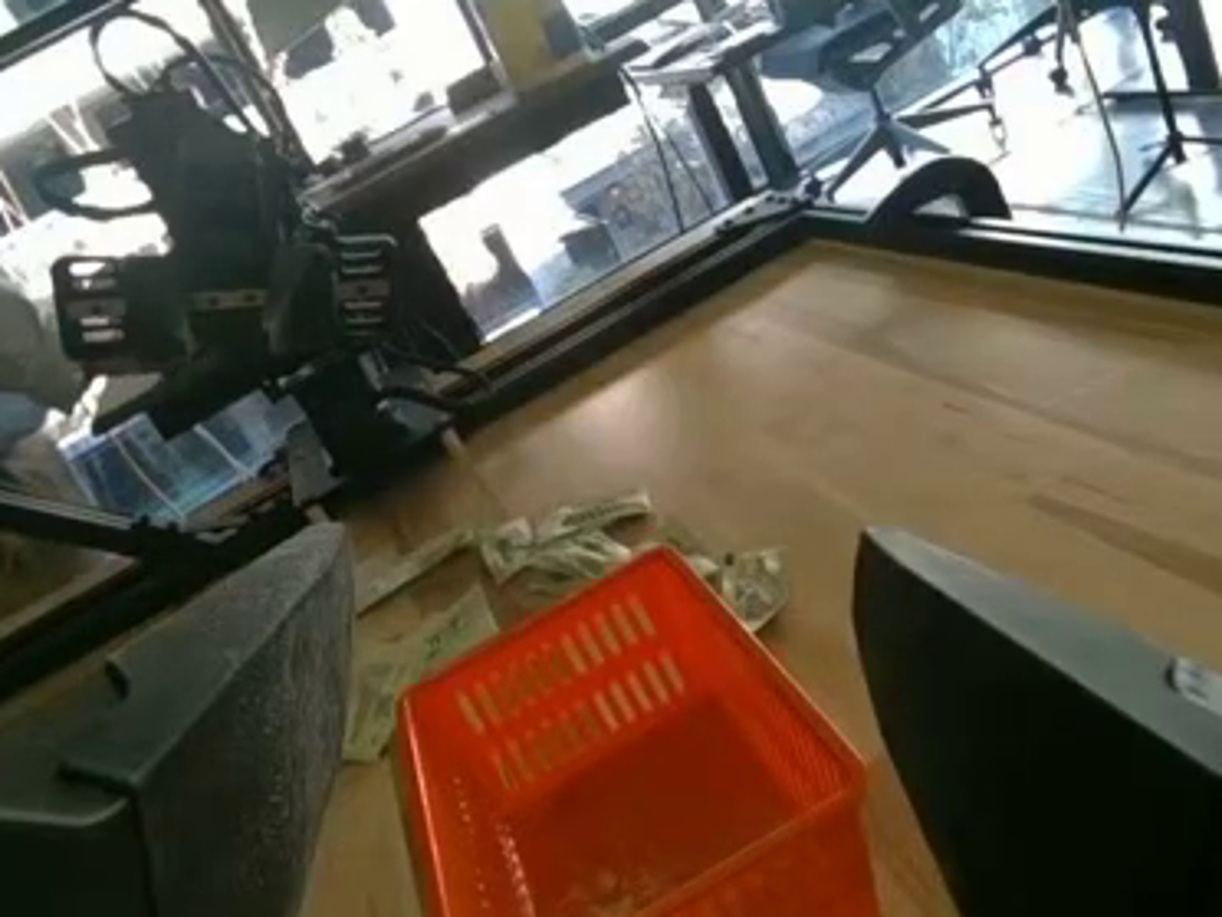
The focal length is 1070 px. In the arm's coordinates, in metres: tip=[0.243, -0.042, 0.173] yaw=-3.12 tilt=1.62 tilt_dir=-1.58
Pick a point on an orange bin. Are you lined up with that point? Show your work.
Orange bin: at (625, 770)
Spot straight below the gripper: below the image
Error right in the image ≈ -0.061 m
Error up in the image ≈ 0.212 m
Image right, in the arm's axes = (cos(yaw), sin(yaw)) = (cos(-3.12), sin(-3.12)) = (-1.000, -0.022)
Image up, in the arm's axes = (-sin(yaw), cos(yaw)) = (0.022, -1.000)
Move = error right * image right + error up * image up = -0.061 * (-1.000, -0.022) + 0.212 * (0.022, -1.000) = (0.066, -0.211) m
Target = tip + move = (0.243, -0.042) + (0.066, -0.211) = (0.309, -0.253) m
Distance to move = sqrt(0.066^2 + (-0.211)^2) = 0.221 m
Lined up (within 0.02 m)? 0.221 >= 0.02, so no
